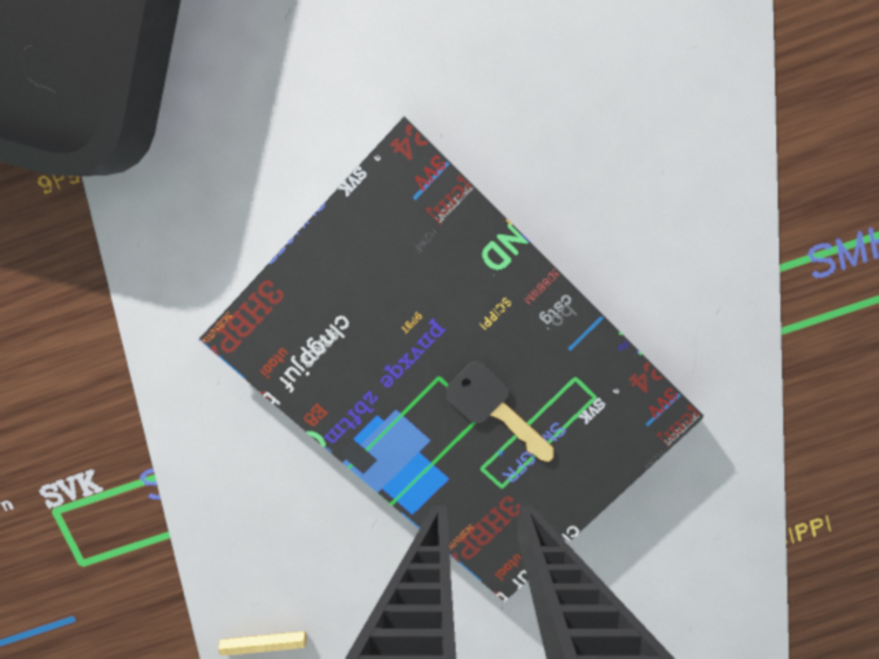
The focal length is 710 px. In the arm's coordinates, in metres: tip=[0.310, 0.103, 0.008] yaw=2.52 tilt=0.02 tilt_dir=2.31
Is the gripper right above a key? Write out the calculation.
Key: at (491, 401)
Spot straight below the gripper: (457, 396)
Gap right in the image ≈ 0.014 m
Gap up in the image ≈ -0.002 m
Image right, in the arm's axes = (cos(yaw), sin(yaw)) = (cos(2.52), sin(2.52)) = (-0.813, 0.582)
Image up, in the arm's axes = (-sin(yaw), cos(yaw)) = (-0.582, -0.813)
Move = gap right × image right + gap up × image up = 0.014 × (-0.813, 0.582) + (-0.002) × (-0.582, -0.813) = (-0.010, 0.010) m
Goal = tip + move = (0.310, 0.103) + (-0.010, 0.010) = (0.300, 0.113) m
Distance to move = √((-0.010)² + 0.010²) = 0.014 m
Lined up (within 0.02 m)? 0.014 < 0.02, so yes
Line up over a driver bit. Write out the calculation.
Driver bit: at (263, 643)
Spot straight below the gripper: (457, 396)
Gap right in the image ≈ -0.086 m
Gap up in the image ≈ -0.124 m
Image right, in the arm's axes = (cos(yaw), sin(yaw)) = (cos(2.52), sin(2.52)) = (-0.813, 0.582)
Image up, in the arm's axes = (-sin(yaw), cos(yaw)) = (-0.582, -0.813)
Move = gap right × image right + gap up × image up = -0.086 × (-0.813, 0.582) + (-0.124) × (-0.582, -0.813) = (0.142, 0.051) m
Goal = tip + move = (0.310, 0.103) + (0.142, 0.051) = (0.452, 0.154) m
Distance to move = √(0.142² + 0.051²) = 0.151 m
Lined up already (within 0.02 m)? 0.151 ≥ 0.02, so no
